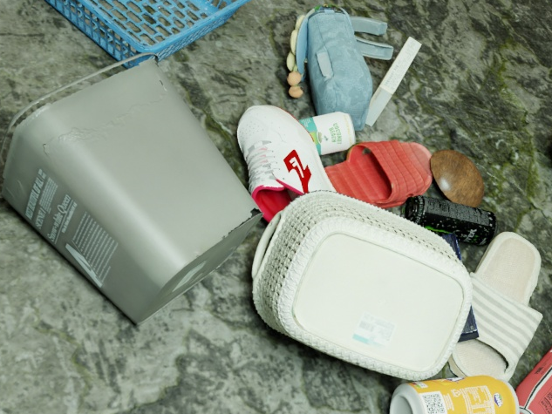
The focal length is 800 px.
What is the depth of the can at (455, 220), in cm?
115.2
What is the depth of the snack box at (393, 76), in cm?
126.4
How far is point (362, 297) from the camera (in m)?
0.844
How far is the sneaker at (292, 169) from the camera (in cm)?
102.8
